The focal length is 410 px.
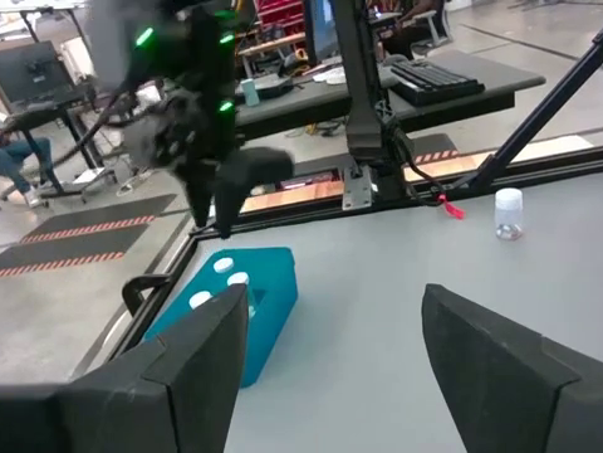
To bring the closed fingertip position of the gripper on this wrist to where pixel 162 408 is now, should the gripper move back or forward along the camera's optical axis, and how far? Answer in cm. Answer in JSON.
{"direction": "back", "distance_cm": 5.4}

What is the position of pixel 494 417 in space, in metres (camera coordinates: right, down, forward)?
(0.035, 0.034, 0.073)

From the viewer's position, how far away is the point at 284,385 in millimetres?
438

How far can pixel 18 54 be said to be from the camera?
3.373 metres

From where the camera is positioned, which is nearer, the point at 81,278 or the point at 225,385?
the point at 225,385

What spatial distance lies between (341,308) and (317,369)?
9.6 centimetres

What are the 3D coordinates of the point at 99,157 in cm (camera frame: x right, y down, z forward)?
(-225.5, -76.3, 451.2)

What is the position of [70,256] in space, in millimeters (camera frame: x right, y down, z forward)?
(-1757, 226, 3063)

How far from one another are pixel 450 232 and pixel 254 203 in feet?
1.283

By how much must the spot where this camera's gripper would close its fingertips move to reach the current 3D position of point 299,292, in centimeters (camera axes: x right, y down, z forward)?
(-1.2, 7.2, 45.8)

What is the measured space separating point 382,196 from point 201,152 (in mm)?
389

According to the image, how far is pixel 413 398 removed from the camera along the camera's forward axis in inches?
15.25

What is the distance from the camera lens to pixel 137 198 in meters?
3.879

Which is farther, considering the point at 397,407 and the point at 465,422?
the point at 397,407

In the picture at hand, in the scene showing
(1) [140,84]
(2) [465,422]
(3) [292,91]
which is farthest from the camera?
(3) [292,91]

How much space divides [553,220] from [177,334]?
0.603 meters

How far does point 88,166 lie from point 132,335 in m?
4.571

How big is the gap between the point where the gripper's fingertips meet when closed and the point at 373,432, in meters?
0.319

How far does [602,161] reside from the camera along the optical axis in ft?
2.027

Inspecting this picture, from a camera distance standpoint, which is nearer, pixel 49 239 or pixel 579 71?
pixel 579 71

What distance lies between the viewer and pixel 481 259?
52.5cm

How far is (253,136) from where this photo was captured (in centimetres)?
101.8

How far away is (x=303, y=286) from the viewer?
57.6cm

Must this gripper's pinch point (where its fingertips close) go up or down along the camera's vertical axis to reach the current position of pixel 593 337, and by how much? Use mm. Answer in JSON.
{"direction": "down", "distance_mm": 87}

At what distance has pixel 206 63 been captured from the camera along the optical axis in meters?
0.357

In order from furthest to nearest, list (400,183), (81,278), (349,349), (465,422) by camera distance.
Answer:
(81,278)
(400,183)
(349,349)
(465,422)
